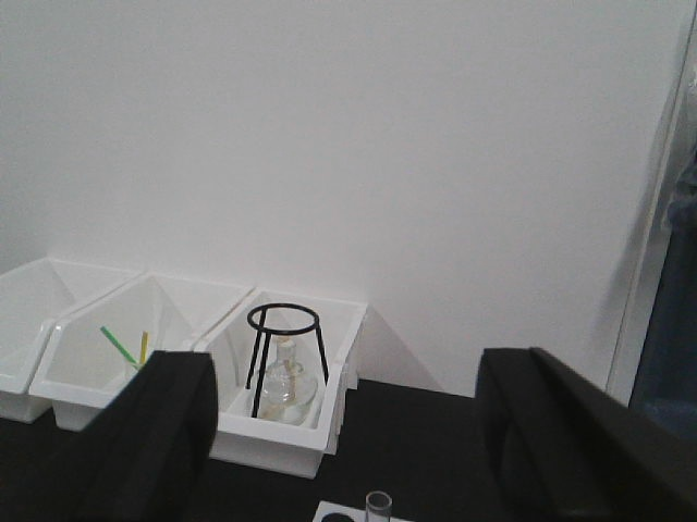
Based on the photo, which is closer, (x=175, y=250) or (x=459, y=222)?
(x=459, y=222)

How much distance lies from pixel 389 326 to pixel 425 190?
189 millimetres

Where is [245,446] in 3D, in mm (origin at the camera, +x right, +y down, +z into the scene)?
(-100, 201, 540)

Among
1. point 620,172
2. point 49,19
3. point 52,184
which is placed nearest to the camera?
point 620,172

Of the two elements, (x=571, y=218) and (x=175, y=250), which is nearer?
(x=571, y=218)

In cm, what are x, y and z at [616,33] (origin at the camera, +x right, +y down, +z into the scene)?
(29.2, -22.9, 58.2)

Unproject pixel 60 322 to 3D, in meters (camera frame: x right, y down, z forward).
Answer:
(-0.308, 0.083, 0.585)

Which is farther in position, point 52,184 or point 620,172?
point 52,184

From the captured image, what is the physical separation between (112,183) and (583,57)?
607 mm

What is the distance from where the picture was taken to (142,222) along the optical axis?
74.2 cm

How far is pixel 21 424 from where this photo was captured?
58.9 cm

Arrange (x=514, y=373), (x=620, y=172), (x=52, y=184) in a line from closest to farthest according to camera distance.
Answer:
(x=514, y=373), (x=620, y=172), (x=52, y=184)

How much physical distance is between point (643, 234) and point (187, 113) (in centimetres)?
57.3

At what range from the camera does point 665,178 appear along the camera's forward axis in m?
0.598

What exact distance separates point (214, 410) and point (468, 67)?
0.584 m

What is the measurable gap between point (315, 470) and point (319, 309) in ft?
0.733

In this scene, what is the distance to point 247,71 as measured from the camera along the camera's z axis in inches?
26.07

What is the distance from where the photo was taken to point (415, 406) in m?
0.689

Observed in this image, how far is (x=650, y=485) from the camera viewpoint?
66mm

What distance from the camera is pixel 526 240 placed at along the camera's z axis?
0.656 meters

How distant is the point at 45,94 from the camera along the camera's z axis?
71.7cm

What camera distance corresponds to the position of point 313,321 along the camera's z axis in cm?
63.5

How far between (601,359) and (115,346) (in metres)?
0.583
